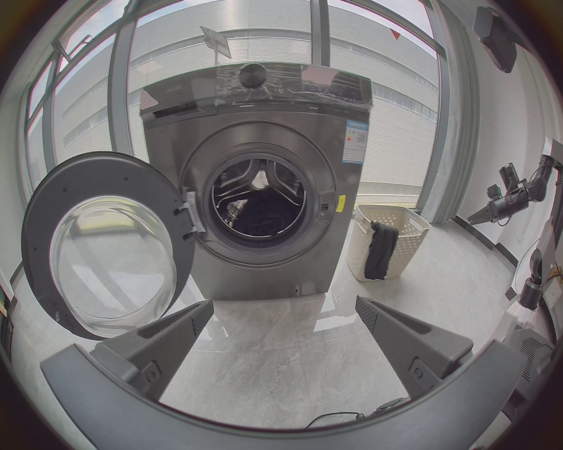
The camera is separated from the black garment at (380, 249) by 550 mm.
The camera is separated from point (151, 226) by 285 mm.
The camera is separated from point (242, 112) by 285 mm.
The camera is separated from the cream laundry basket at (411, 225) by 710 mm.
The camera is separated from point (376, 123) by 998 mm.
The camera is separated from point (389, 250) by 549 mm.
